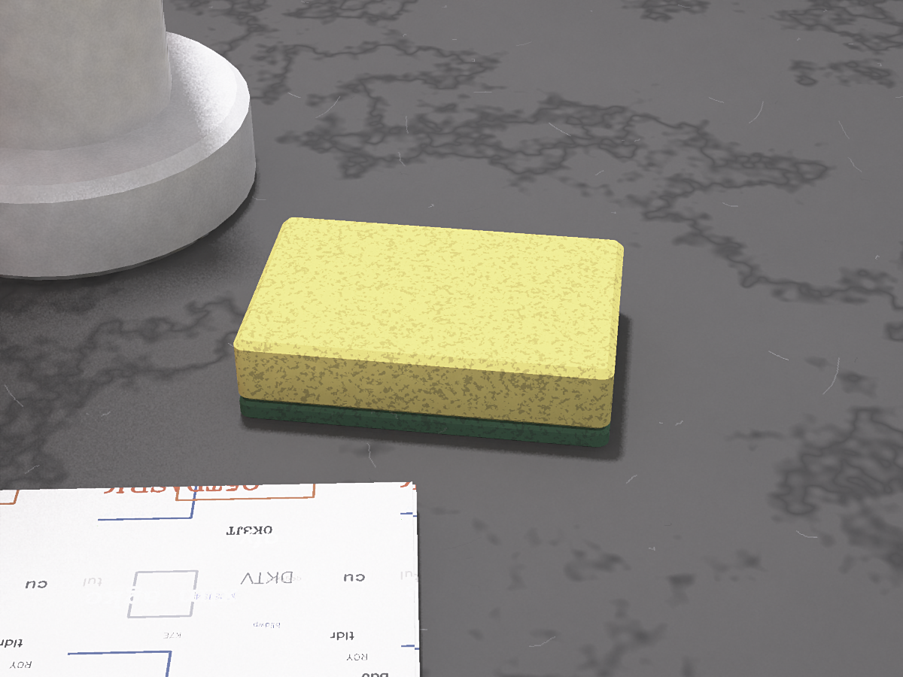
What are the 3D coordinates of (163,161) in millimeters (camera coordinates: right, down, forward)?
(-91, -56, 481)

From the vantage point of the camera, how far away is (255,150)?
0.556m

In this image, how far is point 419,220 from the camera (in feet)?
1.698

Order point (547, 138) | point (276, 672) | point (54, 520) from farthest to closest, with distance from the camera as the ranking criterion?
point (547, 138) > point (54, 520) > point (276, 672)

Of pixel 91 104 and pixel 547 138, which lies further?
pixel 547 138

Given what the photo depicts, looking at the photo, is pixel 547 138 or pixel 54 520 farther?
pixel 547 138

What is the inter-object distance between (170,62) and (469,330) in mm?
180

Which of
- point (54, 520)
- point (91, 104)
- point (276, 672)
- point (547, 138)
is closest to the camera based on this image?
point (276, 672)

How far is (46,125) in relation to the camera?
0.480 metres

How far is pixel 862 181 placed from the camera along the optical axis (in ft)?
1.766

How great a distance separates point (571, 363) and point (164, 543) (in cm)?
11.7

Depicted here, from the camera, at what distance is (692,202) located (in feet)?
1.729

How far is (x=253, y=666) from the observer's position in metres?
0.347

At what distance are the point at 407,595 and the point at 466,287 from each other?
0.351 feet

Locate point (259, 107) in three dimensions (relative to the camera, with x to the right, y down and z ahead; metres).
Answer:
(-0.073, -0.088, 0.583)

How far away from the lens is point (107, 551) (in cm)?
37.7

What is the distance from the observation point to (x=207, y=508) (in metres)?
0.389

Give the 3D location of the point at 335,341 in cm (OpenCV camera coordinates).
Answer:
(-3.2, 0.1, 41.8)

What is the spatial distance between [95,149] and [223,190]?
4.3 centimetres

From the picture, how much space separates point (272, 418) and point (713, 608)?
135 millimetres

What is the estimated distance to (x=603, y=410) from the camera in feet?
1.358

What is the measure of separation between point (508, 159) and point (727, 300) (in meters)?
0.111

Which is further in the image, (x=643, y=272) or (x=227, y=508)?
(x=643, y=272)
